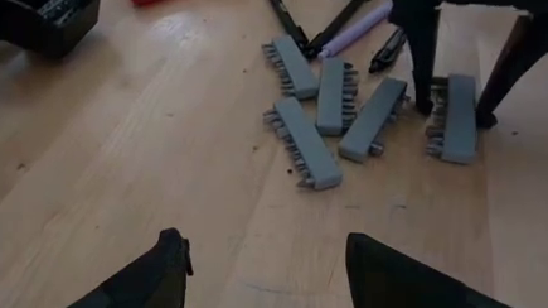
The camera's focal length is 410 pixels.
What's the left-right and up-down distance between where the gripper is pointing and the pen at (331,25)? 3.3 in right, then 2.4 in up
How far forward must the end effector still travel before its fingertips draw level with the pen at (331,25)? Around 11.7 in
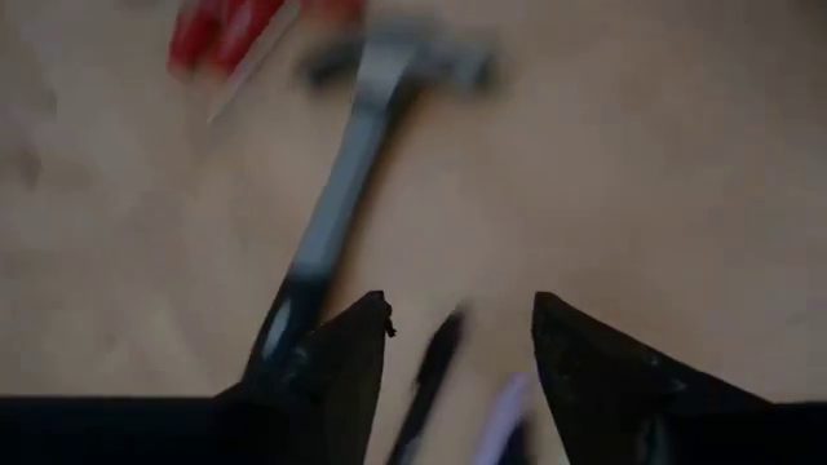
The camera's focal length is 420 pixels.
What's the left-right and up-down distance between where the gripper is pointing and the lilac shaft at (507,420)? 1.1 in right, then 3.2 in down
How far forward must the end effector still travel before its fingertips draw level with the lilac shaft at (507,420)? Around 1.8 in
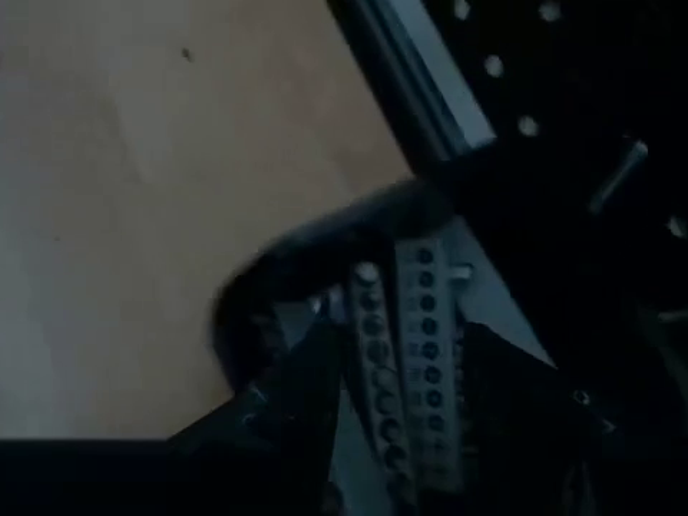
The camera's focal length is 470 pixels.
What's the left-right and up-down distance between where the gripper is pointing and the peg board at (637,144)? 3.7 in right, then 1.4 in up
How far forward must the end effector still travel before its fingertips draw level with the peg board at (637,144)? Around 3.1 in
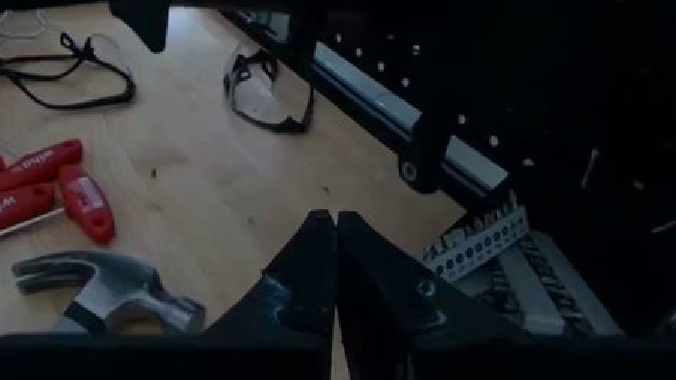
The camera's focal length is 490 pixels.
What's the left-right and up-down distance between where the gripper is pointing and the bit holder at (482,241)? 4.0 in right, then 3.5 in down
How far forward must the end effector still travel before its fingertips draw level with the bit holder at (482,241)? Around 5.5 in
